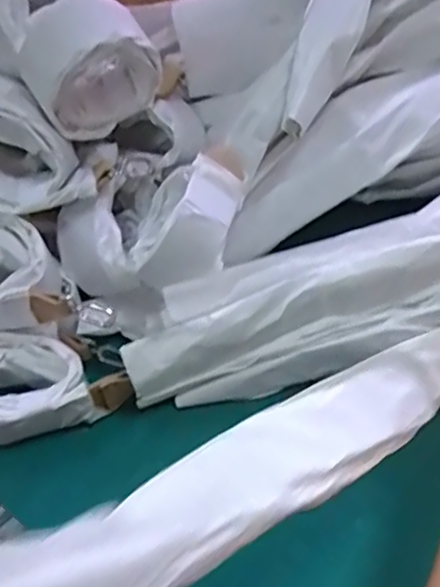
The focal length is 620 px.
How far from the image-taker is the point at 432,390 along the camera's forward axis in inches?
11.67

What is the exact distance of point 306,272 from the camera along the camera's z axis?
0.471 meters

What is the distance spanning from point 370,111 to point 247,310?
8.04 inches

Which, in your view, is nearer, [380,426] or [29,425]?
[380,426]

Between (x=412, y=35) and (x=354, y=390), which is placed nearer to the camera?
(x=354, y=390)

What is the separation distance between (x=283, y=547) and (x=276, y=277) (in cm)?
20.1

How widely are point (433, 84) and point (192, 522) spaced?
0.468 meters

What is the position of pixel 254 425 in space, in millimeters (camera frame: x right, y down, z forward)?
(13, 52, 236)

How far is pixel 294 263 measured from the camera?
1.548 feet

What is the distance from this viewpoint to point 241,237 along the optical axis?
540 mm

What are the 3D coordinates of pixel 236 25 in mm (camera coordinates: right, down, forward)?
(16, -236, 587)

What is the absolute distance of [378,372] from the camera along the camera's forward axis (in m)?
0.279

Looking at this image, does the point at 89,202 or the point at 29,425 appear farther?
the point at 89,202

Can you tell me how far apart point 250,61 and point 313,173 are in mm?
126

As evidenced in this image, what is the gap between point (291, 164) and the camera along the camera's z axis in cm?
53.6

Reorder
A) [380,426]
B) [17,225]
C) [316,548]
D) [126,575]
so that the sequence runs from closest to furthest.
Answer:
1. [126,575]
2. [380,426]
3. [316,548]
4. [17,225]

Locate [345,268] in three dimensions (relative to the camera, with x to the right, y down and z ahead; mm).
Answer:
(94, -18, 467)

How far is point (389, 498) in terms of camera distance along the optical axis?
1.441 feet

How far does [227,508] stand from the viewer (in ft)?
0.670

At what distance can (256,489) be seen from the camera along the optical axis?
21.5 centimetres

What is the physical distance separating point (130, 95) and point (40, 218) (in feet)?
0.407

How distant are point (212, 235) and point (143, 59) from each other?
0.147m

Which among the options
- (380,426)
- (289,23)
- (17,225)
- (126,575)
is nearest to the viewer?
(126,575)
